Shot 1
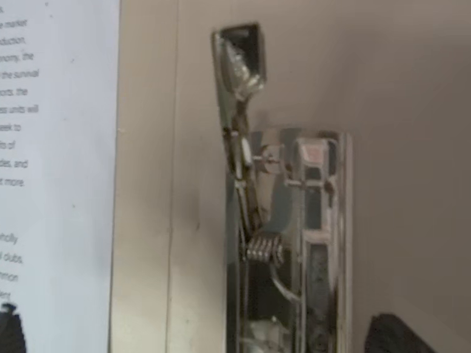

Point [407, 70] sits 12.2 cm from the camera.
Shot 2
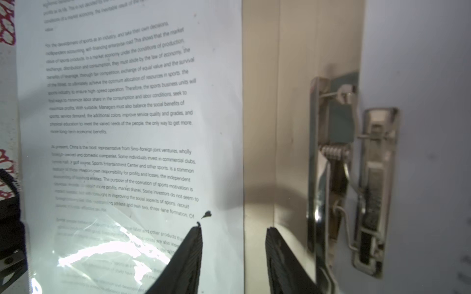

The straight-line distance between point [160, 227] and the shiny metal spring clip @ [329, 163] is 12.6 cm.
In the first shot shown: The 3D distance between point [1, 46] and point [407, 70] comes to 14.8 cm.
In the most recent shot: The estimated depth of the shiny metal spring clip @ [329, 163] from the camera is 8.0 cm.
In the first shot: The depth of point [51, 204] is 14.6 cm.
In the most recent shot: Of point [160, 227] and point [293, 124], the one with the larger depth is point [160, 227].
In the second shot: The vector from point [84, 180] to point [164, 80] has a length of 10.8 cm.
